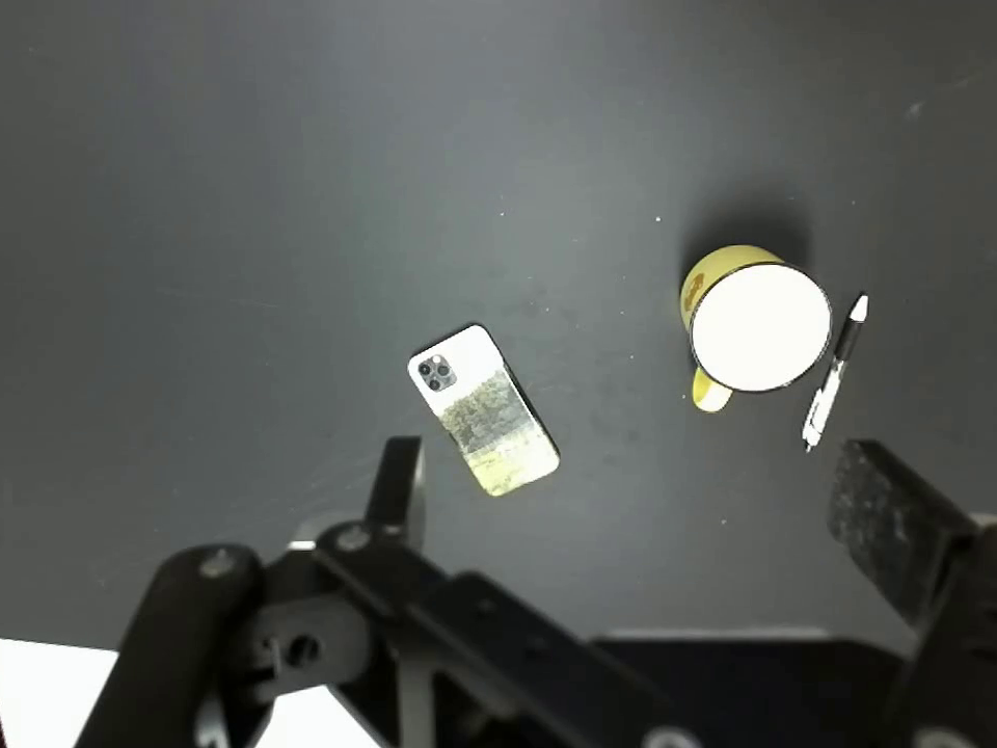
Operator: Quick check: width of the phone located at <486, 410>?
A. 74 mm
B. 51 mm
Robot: A.
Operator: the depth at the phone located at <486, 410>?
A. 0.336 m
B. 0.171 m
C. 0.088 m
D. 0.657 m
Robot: D.
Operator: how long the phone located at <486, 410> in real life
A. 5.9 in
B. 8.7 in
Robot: A.
